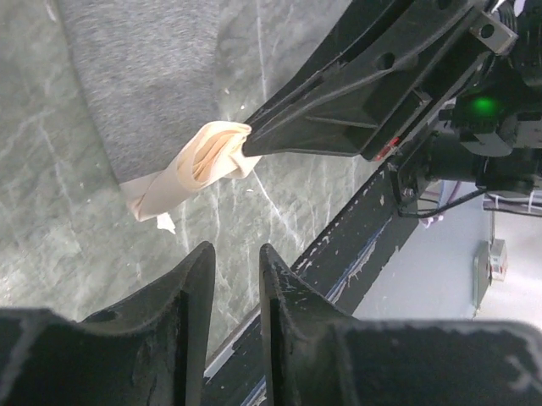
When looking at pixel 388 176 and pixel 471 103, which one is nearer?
pixel 471 103

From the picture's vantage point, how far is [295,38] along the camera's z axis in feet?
0.97

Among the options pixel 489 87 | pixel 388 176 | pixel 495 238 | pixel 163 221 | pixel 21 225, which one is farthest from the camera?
pixel 495 238

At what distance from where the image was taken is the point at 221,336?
279mm

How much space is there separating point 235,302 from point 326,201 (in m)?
0.14

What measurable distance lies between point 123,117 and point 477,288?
87.1 centimetres

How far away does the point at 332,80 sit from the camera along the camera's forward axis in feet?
0.60

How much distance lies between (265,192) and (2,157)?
0.18 metres

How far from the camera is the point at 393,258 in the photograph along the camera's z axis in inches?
18.95

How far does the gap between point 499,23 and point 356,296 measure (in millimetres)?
315

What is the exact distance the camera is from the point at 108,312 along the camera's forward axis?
0.08 meters

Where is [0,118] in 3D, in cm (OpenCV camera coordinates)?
(-12.3, -3.8, 15.8)

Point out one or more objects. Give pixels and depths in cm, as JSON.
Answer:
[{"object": "cream waistband", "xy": [210, 156], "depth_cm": 17.7}]

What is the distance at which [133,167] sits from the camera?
20.6 cm

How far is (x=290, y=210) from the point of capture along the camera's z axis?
319mm

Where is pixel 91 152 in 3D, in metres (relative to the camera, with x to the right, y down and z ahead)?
(-0.096, -0.027, 0.190)

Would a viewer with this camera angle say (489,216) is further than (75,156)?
Yes

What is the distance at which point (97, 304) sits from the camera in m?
0.20
